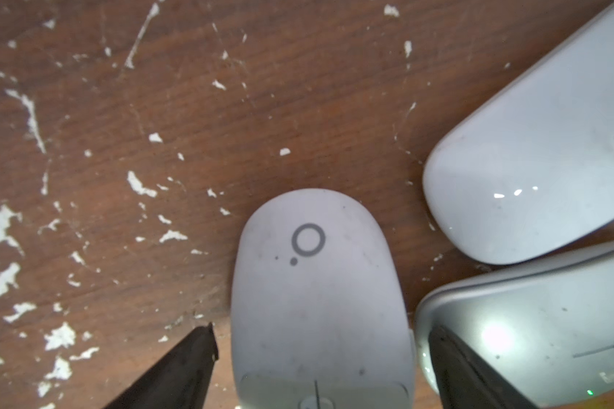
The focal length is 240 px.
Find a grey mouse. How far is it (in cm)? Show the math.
Location: (549, 323)
Opposite edges: (532, 261), (566, 403)
Size in the image = √((566 − 532)² + (403 − 261)²) = 146 px
Actual size ≈ 5.8 cm
Depth = focal length × actual size ÷ size in the image = 240 × 5.8 ÷ 146 = 9.5 cm
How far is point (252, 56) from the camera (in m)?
0.086
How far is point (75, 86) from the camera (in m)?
0.086
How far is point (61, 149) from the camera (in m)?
0.090
